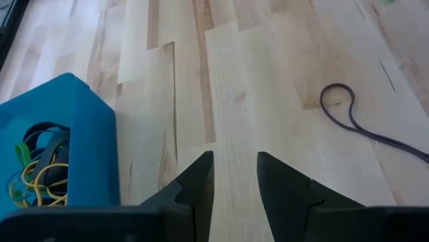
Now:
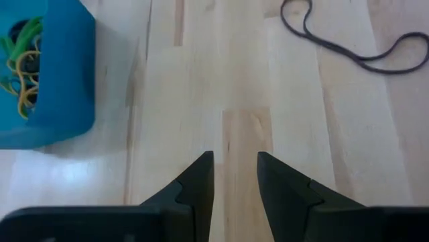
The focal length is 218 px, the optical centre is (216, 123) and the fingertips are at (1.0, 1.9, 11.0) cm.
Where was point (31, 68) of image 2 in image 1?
[49, 179]
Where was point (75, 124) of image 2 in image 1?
out of view
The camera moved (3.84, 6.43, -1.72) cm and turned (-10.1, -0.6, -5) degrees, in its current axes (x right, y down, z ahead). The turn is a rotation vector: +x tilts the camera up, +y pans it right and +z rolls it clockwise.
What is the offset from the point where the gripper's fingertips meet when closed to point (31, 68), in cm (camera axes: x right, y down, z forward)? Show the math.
Match in image 1: (49, 179)
Lens distortion: small
With the camera's turn undone = (49, 179) rotated by (10.1, 0.6, 5) degrees = (54, 125)
Disparity in y = 125 - 68 = 57 px
Pixels from centre = 125 - 123 = 2 px
Depth = (focal length × move down - pixels from centre × move ahead) / disparity = (218 × 6.43 - 2 × (-1.72)) / 57 = (1401.74 - (-3.44)) / 57 = 1405.18 / 57 = 24.7 cm
Right of the camera ≈ -21.3 cm
Down from the camera ≈ -6.3 cm
Offset = (right, down, depth) - fingertips = (-21.3, -6.3, 24.7) - (1.0, 1.9, 11.0) = (-22.3, -8.2, 13.7) cm
Between the fingers? no
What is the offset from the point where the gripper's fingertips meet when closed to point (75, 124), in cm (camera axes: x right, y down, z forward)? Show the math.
Match in image 1: out of view, so can't triangulate
Estimated depth ≈ 22.1 cm
Right of the camera ≈ -14.5 cm
Down from the camera ≈ 0.1 cm
Offset = (right, down, depth) - fingertips = (-14.5, 0.1, 22.1) - (1.0, 1.9, 11.0) = (-15.5, -1.8, 11.1) cm
Between the fingers? no
